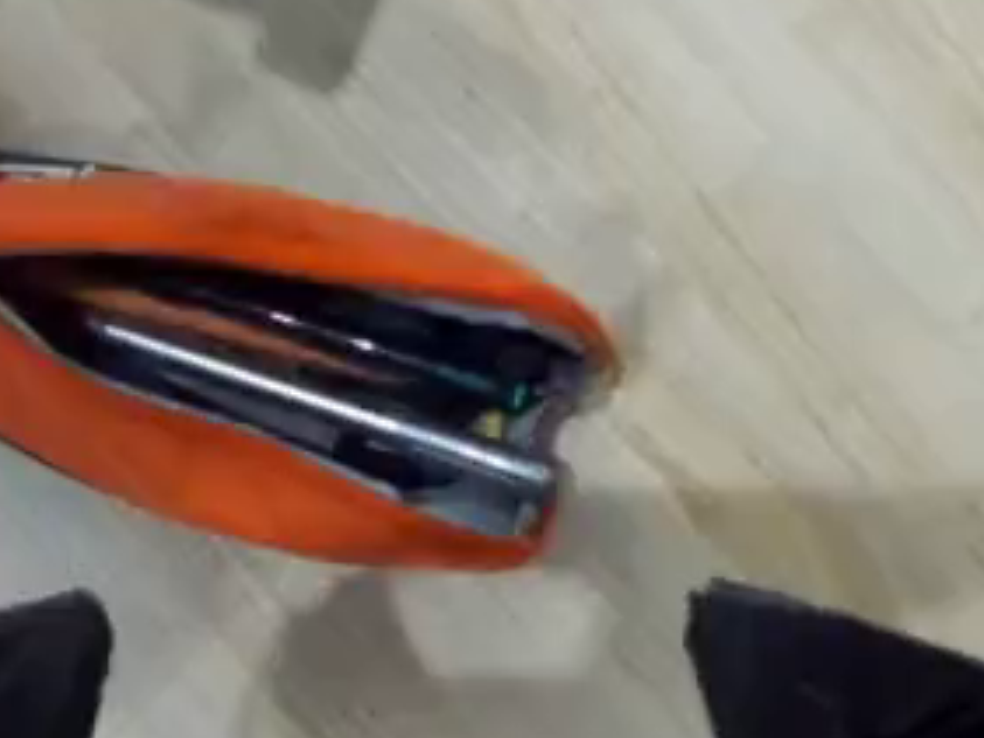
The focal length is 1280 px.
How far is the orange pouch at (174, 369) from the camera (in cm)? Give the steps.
True size ~ 8.5 cm
Endpoints: (142, 504), (219, 184)
Apparent size = sqrt((219 - 142)**2 + (504 - 184)**2) = 329 px
Distance = focal length * true size / apparent size = 1280 * 8.5 / 329 = 33.1 cm
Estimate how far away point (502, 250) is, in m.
0.39
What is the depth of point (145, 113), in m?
0.40
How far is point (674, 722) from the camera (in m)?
0.39
